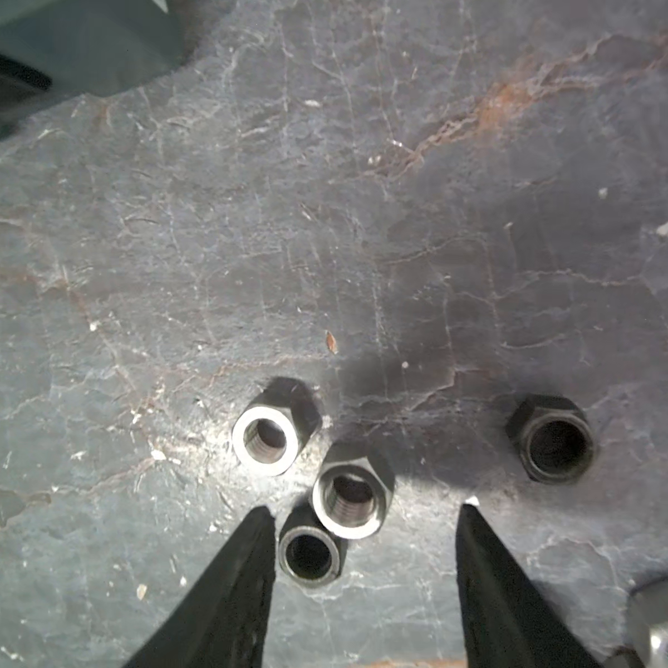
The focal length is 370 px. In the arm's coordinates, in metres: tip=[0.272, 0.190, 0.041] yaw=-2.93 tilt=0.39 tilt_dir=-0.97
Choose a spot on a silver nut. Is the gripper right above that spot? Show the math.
Silver nut: pixel (352, 500)
Where the gripper would land: (370, 492)
Error right in the image ~ -0.008 m
Error up in the image ~ -0.009 m
Image right, in the arm's axes = (cos(yaw), sin(yaw)) = (cos(-2.93), sin(-2.93)) = (-0.978, -0.210)
Image up, in the arm's axes = (-sin(yaw), cos(yaw)) = (0.210, -0.978)
Move = error right * image right + error up * image up = -0.008 * (-0.978, -0.210) + (-0.009) * (0.210, -0.978) = (0.006, 0.010) m
Target = tip + move = (0.272, 0.190) + (0.006, 0.010) = (0.278, 0.200) m
Distance to move = sqrt(0.006**2 + 0.010**2) = 0.012 m
Lined up (within 0.02 m)? 0.012 < 0.02, so yes
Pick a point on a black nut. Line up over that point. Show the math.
Black nut: pixel (309, 555)
Where the gripper would land: (370, 492)
Error right in the image ~ -0.022 m
Error up in the image ~ -0.025 m
Image right, in the arm's axes = (cos(yaw), sin(yaw)) = (cos(-2.93), sin(-2.93)) = (-0.978, -0.210)
Image up, in the arm's axes = (-sin(yaw), cos(yaw)) = (0.210, -0.978)
Move = error right * image right + error up * image up = -0.022 * (-0.978, -0.210) + (-0.025) * (0.210, -0.978) = (0.016, 0.029) m
Target = tip + move = (0.272, 0.190) + (0.016, 0.029) = (0.288, 0.219) m
Distance to move = sqrt(0.016**2 + 0.029**2) = 0.033 m
Lined up to begin with (within 0.02 m)? 0.033 >= 0.02, so no
